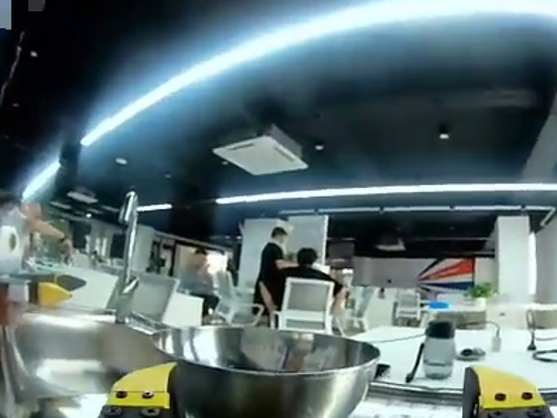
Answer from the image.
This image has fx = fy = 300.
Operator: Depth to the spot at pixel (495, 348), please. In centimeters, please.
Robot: 66.7
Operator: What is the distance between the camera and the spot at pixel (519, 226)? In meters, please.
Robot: 3.974
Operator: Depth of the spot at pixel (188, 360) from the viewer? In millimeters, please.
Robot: 160
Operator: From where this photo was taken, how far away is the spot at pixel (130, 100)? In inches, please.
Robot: 117.0
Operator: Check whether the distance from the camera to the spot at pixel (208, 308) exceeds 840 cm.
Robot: no
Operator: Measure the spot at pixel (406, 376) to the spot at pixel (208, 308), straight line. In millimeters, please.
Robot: 3663
